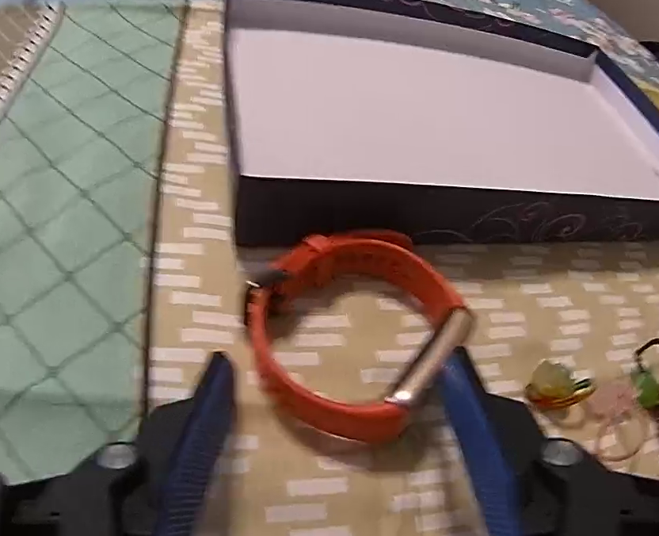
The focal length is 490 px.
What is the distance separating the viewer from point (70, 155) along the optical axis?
180 millimetres

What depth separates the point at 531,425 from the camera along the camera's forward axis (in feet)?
0.293

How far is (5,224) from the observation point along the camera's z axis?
0.499 feet

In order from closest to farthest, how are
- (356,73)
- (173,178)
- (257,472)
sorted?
(257,472) < (173,178) < (356,73)

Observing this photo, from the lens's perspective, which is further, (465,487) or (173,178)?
(173,178)

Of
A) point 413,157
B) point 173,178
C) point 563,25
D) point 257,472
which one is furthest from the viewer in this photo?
point 563,25

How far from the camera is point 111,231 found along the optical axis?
0.162 metres

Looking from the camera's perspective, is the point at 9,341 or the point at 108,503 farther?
the point at 9,341

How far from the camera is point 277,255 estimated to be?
0.172 meters

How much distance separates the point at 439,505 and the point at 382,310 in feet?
0.225

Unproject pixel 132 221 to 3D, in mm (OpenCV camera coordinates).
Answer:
(-72, -16, 167)

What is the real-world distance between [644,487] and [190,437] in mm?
87

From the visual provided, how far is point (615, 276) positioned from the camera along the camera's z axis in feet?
0.674

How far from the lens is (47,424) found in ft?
0.379

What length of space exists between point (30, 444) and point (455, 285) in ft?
0.506

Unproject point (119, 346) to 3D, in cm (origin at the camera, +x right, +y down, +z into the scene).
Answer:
(-6.3, 2.4, 13.7)

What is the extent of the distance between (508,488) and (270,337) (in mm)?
93

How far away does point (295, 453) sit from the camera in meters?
0.129

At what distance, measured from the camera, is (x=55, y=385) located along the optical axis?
0.123 meters

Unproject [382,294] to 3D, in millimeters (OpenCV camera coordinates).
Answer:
(19, 9, 171)

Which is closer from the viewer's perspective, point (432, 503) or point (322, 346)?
point (432, 503)

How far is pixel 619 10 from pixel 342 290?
8.208 ft

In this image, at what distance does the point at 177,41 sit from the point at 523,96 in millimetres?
225
